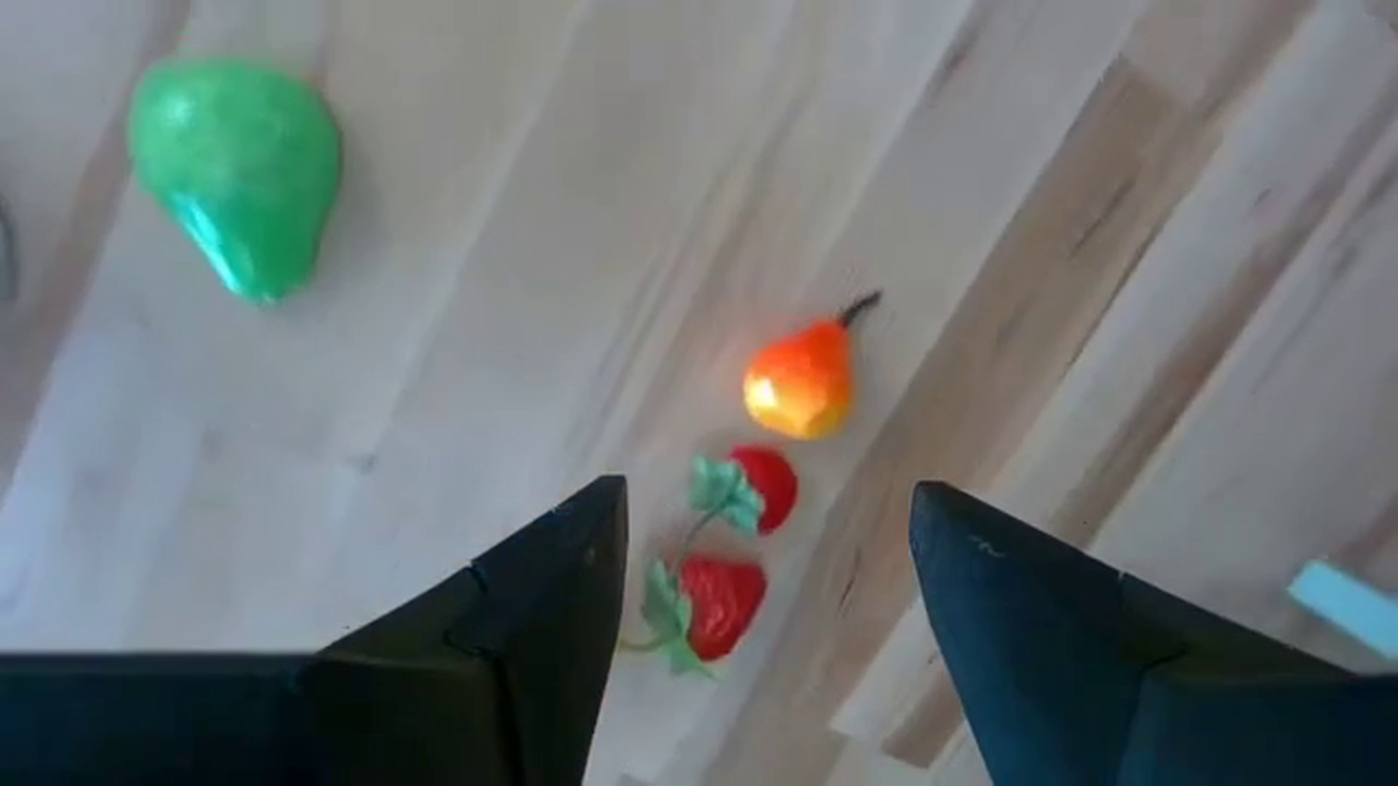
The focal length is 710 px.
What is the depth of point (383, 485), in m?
0.216
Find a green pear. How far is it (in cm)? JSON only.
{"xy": [237, 140], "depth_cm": 17.3}
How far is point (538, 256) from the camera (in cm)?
20.3
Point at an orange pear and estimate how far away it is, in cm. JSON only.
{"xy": [798, 380], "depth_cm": 19.3}
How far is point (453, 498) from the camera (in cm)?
21.9
